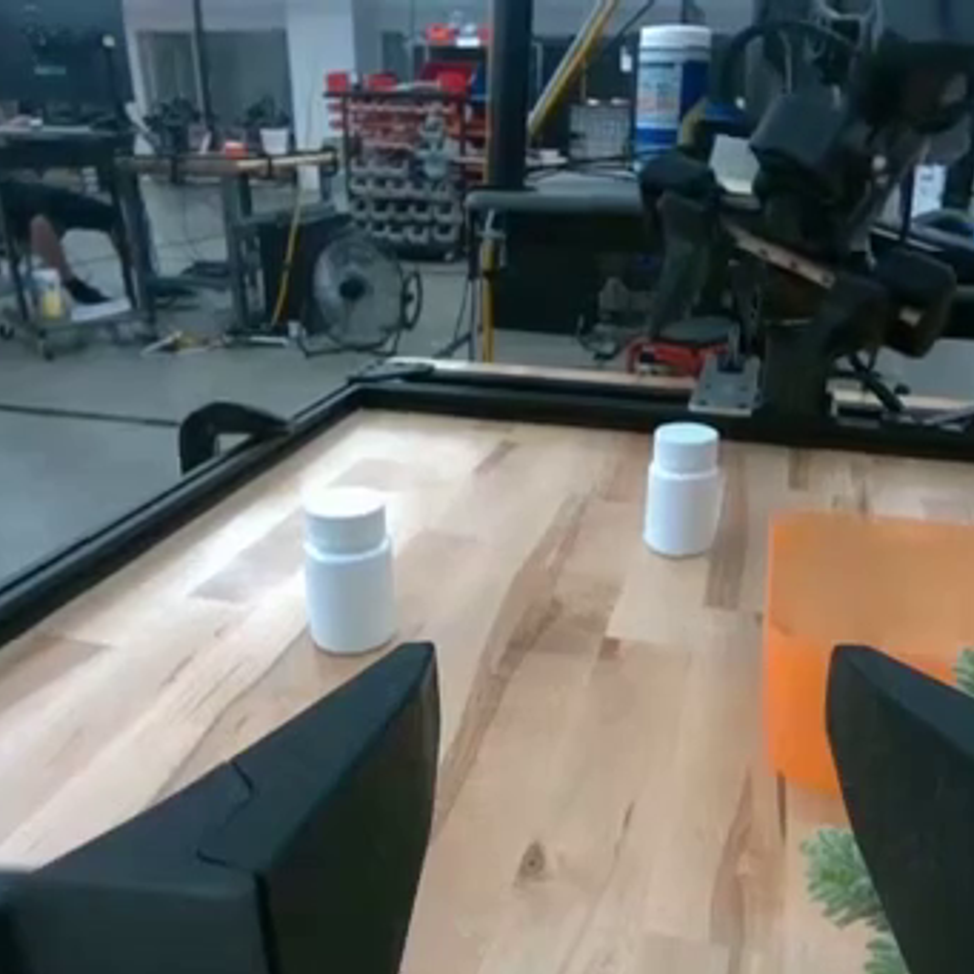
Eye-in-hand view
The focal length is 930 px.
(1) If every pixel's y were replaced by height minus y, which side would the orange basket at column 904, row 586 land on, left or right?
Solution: right
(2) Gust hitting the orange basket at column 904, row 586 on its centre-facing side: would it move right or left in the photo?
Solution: right
